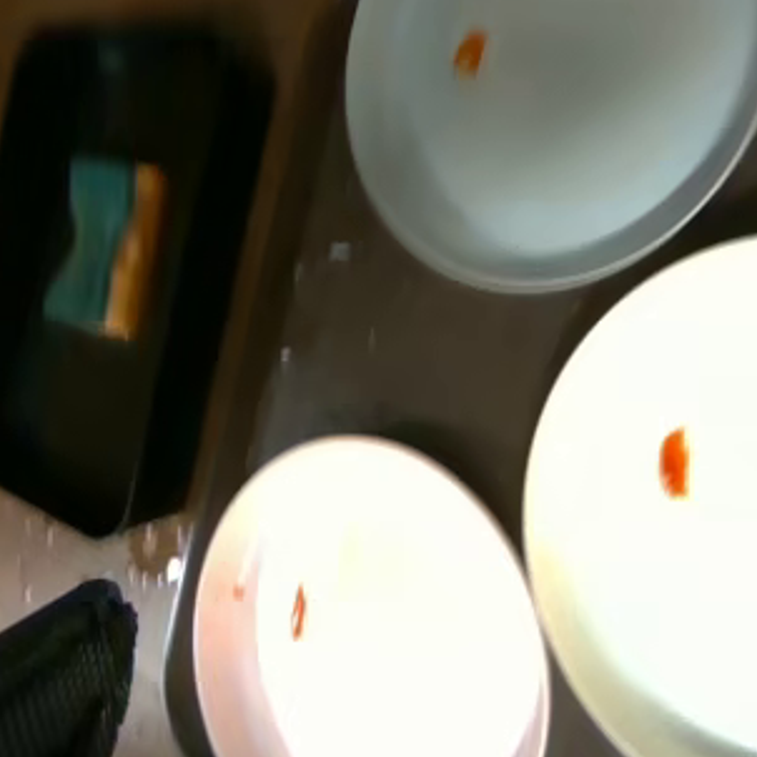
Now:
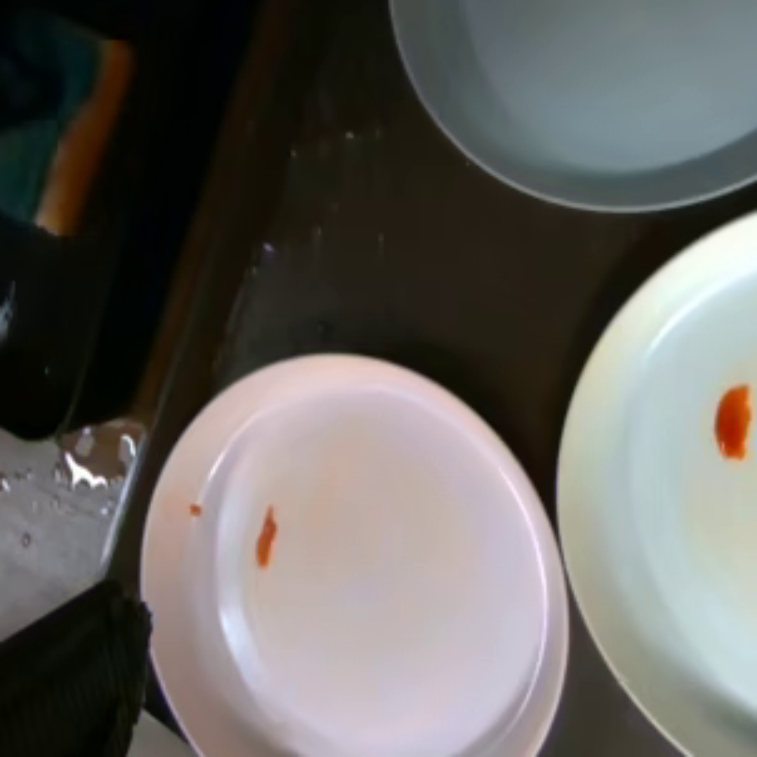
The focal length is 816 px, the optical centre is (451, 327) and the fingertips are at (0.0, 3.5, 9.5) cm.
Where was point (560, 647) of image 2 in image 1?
[546, 694]
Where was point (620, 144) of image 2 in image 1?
[554, 227]
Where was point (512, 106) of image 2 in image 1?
[463, 208]
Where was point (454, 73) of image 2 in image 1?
[412, 186]
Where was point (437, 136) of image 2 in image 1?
[408, 241]
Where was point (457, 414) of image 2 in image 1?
[446, 482]
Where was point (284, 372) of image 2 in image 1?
[304, 456]
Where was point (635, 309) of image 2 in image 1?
[573, 367]
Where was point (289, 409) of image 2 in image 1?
[311, 491]
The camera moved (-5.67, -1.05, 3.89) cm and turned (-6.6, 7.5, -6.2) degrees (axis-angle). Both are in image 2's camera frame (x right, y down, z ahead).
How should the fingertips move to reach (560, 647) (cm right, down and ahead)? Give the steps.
Match in image 1: (546, 694)
Lens distortion: small
With the camera's turn undone = (546, 694) rotated by (6.6, -7.5, 6.2) degrees = (404, 587)
Shift in x = 404 - 560 = -156 px
Pixels from centre = 404 - 451 = -47 px
Depth = (focal length · move right - pixels from centre · move ahead) / shift = (816 · (-5.67) - (-47) · 3.89) / (-156) = (-4626.72 - (-182.83)) / (-156) = -4443.89 / (-156) = 28.5 cm
Right of the camera = (x - centre x) · depth / focal length = (560 - 451) · 28.5 / 816 = 3.8 cm
Down from the camera = (y - centre y) · depth / focal length = (647 - 327) · 28.5 / 816 = 11.2 cm
From the fingertips = (right, down, depth) - fingertips = (3.8, 11.2, 28.5) - (0.0, 3.5, 9.5) = (3.8, 7.7, 19.0) cm
Would the fingertips close on that exact spot? no
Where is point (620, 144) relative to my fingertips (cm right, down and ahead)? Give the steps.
Match in image 1: (554, 227)
Lens distortion: small
With the camera's turn undone = (554, 227) rotated by (6.6, -7.5, 6.2) degrees = (463, 137)
Shift in x = 463 - 620 = -157 px
Pixels from centre = 463 - 451 = 12 px
Depth = (focal length · move right - pixels from centre · move ahead) / shift = (816 · (-5.67) - 12 · 3.89) / (-157) = (-4626.72 - 46.68) / (-157) = -4673.4 / (-157) = 29.8 cm
Right of the camera = (x - centre x) · depth / focal length = (620 - 451) · 29.8 / 816 = 6.2 cm
Down from the camera = (y - centre y) · depth / focal length = (144 - 327) · 29.8 / 816 = -6.7 cm
From the fingertips = (right, down, depth) - fingertips = (6.2, -6.7, 29.8) - (0.0, 3.5, 9.5) = (6.2, -10.2, 20.3) cm
Would the fingertips close on that exact spot? no
